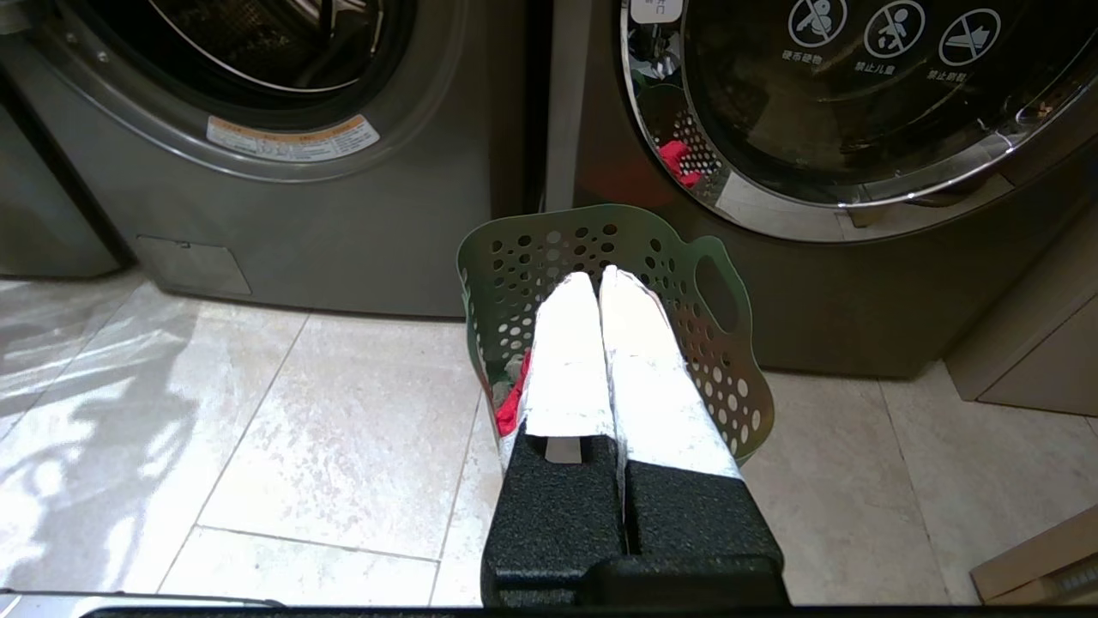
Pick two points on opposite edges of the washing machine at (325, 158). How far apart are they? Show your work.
Actual span ≈ 62.8 cm
Edges: (69, 158), (522, 158)
Span in the image = 522 − 69 = 453 px
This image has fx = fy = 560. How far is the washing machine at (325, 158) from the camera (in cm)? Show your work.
Depth = focal length × actual span ÷ span in the image = 560 × 62.8 ÷ 453 = 77.6 cm
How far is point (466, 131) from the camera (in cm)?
69.8
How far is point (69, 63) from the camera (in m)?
0.687
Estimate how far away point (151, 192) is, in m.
0.800
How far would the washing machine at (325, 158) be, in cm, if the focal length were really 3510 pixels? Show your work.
Depth = focal length × actual span ÷ span in the image = 3510 × 62.8 ÷ 453 = 486.6 cm
